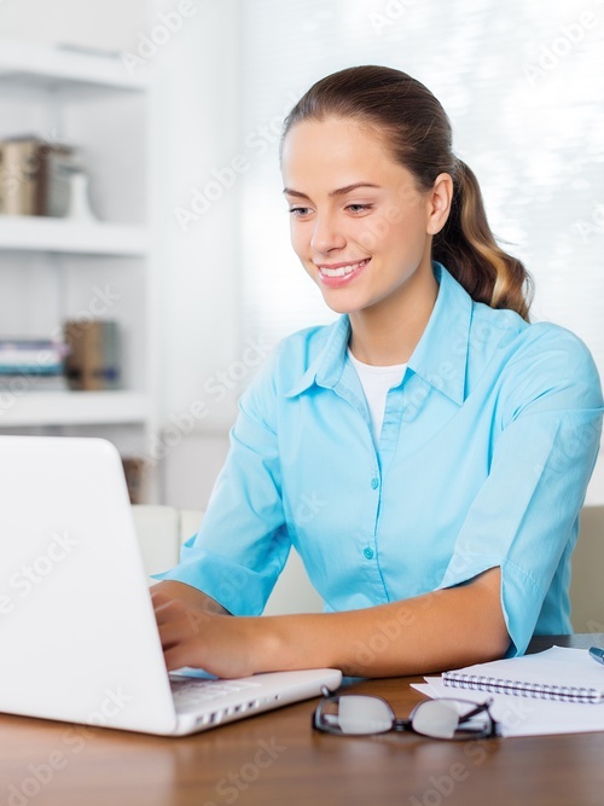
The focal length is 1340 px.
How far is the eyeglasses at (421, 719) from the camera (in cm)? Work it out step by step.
Edges: (312, 714), (496, 721)
Physical size ≈ 14.3 cm
Size in the image = sqrt((496 - 312)^2 + (721 - 714)^2) = 184 px
Depth = focal length * physical size / size in the image = 1340 * 14.3 / 184 = 104.1 cm
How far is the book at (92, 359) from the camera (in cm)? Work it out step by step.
Edges: (92, 318), (92, 391)
Physical size ≈ 22.7 cm
Size in the image = 391 - 318 = 73 px
Depth = focal length * physical size / size in the image = 1340 * 22.7 / 73 = 416.7 cm
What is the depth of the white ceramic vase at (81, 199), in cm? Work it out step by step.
Edges: (76, 171), (84, 222)
Physical size ≈ 15.7 cm
Size in the image = sqrt((84 - 76)^2 + (222 - 171)^2) = 52 px
Depth = focal length * physical size / size in the image = 1340 * 15.7 / 52 = 404.6 cm
